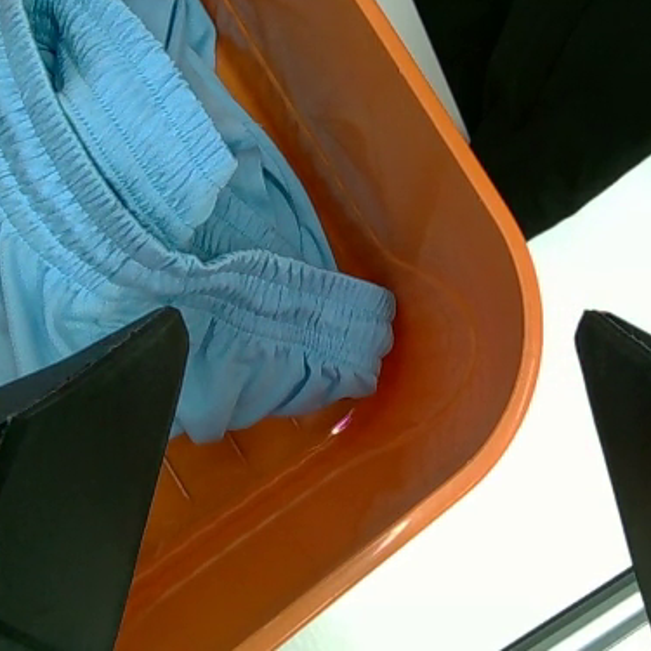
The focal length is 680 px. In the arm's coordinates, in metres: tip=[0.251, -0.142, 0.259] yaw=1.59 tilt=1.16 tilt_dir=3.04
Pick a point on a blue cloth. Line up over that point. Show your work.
Blue cloth: at (61, 172)
Going straight down, the gripper lands at: (273, 383)
Error right in the picture ≈ -0.096 m
Error up in the picture ≈ 0.074 m
Picture right, in the arm's axes = (cos(yaw), sin(yaw)) = (cos(1.59), sin(1.59)) = (-0.019, 1.000)
Picture up, in the arm's axes = (-sin(yaw), cos(yaw)) = (-1.000, -0.019)
Move = error right × picture right + error up × picture up = -0.096 × (-0.019, 1.000) + 0.074 × (-1.000, -0.019) = (-0.072, -0.097) m
New position = tip + move = (0.251, -0.142) + (-0.072, -0.097) = (0.179, -0.239) m
Length of the move = √((-0.072)² + (-0.097)²) = 0.121 m
Already lined up (within 0.02 m)? 0.121 ≥ 0.02, so no
